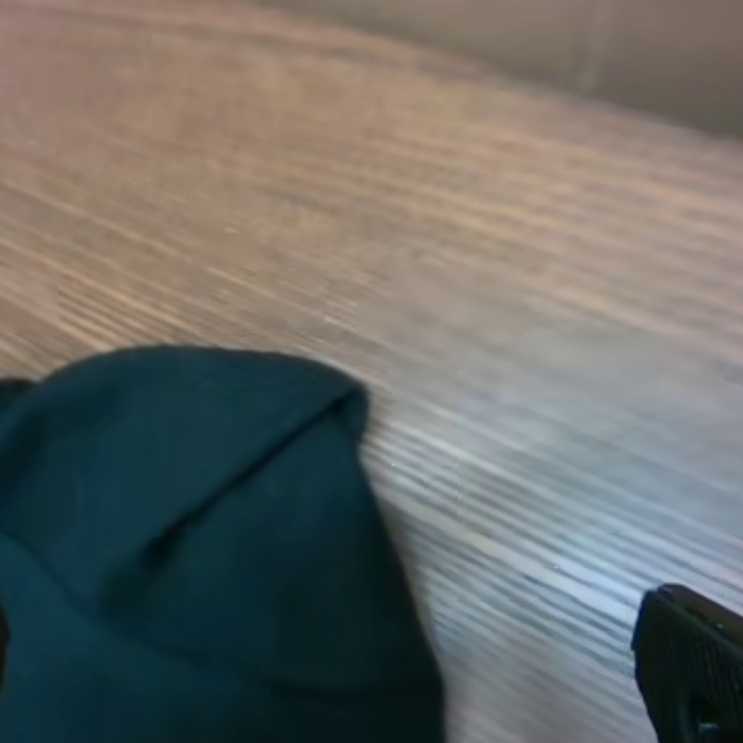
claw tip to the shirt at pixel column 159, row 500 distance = 114 millimetres
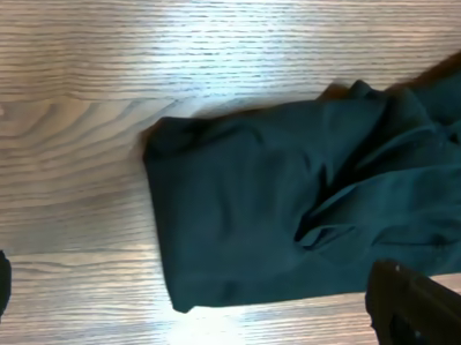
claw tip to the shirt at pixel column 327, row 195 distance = 243 millimetres
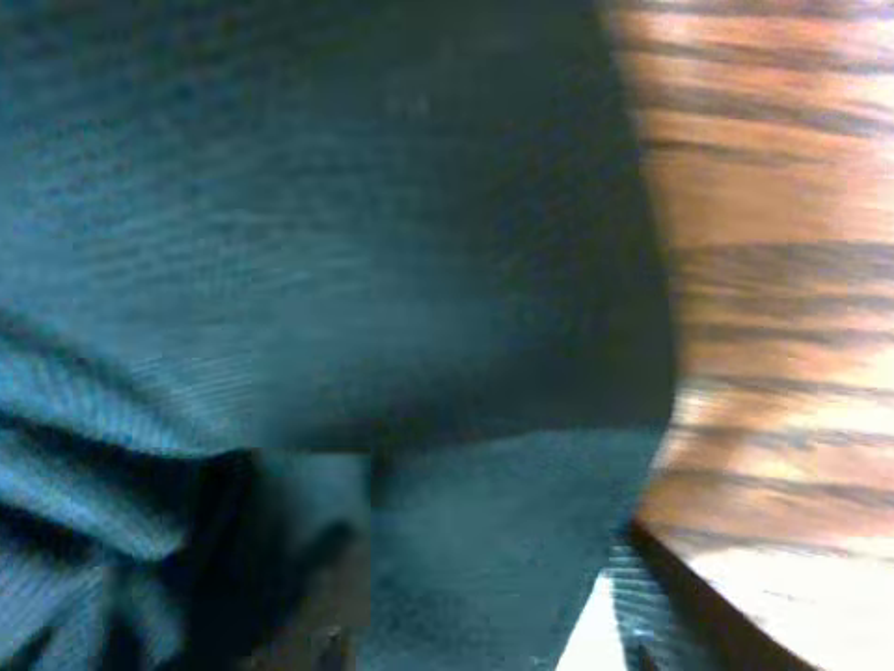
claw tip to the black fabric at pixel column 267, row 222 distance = 60 millimetres
